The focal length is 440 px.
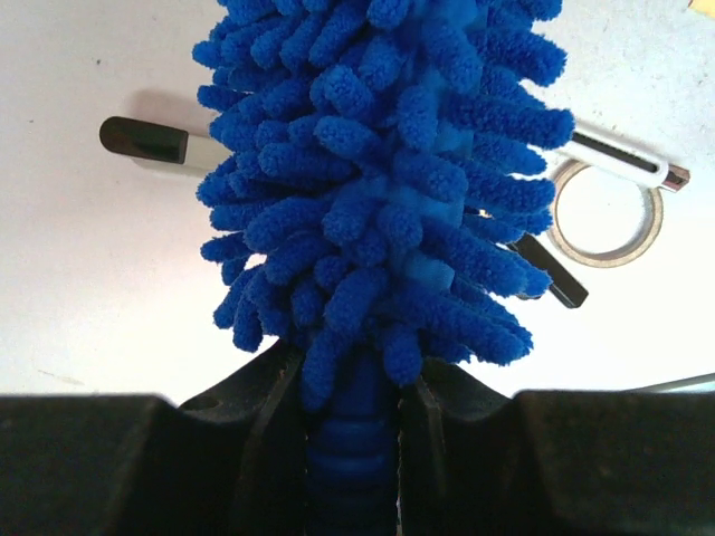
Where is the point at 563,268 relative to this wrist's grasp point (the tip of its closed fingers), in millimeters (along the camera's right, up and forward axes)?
(172, 17, 212)

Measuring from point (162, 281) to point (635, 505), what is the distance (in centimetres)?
40.4

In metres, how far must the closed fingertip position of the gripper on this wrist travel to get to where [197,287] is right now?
0.273

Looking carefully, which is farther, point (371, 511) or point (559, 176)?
point (559, 176)

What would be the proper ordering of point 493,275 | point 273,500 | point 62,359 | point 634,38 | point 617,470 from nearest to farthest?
1. point 617,470
2. point 273,500
3. point 493,275
4. point 634,38
5. point 62,359

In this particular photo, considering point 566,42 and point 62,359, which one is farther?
point 62,359

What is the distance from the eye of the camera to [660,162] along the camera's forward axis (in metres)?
0.335

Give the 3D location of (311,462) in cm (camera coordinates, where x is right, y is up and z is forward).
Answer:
(-1.1, -4.7, 10.4)

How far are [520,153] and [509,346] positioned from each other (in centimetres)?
4.5

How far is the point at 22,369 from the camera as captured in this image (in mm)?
398

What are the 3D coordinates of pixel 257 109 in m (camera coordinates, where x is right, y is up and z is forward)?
(-0.025, 0.039, 0.107)

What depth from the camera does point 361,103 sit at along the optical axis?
9.1cm

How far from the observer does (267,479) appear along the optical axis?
62mm

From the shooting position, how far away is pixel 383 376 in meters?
0.104

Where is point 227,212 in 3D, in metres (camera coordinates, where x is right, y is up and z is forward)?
(-0.033, 0.014, 0.112)

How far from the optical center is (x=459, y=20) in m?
0.093

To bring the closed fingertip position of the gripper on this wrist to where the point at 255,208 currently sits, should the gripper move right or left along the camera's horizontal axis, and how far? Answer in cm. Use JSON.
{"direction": "left", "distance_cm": 2.4}

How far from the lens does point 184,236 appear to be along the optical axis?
0.382 m

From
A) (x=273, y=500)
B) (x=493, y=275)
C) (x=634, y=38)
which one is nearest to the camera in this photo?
(x=273, y=500)

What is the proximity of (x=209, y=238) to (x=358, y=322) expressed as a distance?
0.317 meters

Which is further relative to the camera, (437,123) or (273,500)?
(437,123)

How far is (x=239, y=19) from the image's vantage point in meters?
0.110

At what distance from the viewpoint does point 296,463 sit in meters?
0.092

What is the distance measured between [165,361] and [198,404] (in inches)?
13.88

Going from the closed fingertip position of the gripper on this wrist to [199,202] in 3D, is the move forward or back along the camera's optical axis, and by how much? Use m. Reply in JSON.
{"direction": "forward", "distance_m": 0.229}

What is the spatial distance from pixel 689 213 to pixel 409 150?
37.4 cm

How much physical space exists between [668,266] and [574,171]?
114 mm
